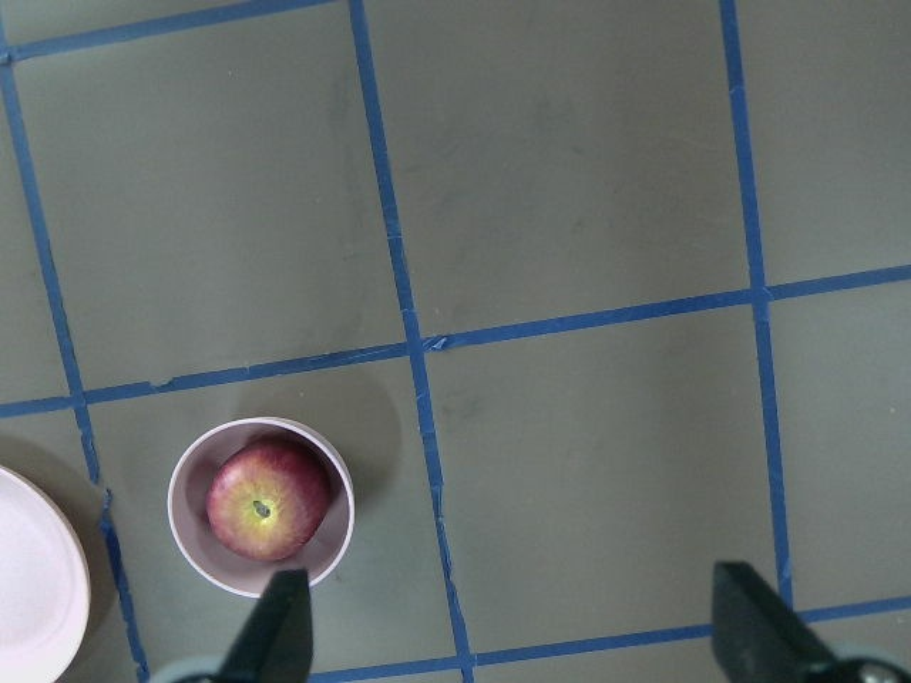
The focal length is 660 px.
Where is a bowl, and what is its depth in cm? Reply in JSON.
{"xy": [232, 572], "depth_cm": 43.4}
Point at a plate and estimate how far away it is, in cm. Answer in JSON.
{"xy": [43, 558], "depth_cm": 47.8}
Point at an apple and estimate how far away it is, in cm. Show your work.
Pixel: (266, 498)
Endpoints: (223, 543), (313, 454)
Size in pixels = √((313 − 223)² + (543 − 454)²) = 127 px
Real size ≈ 7.6 cm
Depth = focal length × real size ÷ size in pixels = 660 × 7.6 ÷ 127 = 39.5 cm
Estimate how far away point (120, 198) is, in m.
0.444
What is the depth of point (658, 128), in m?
0.427
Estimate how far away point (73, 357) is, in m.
0.461
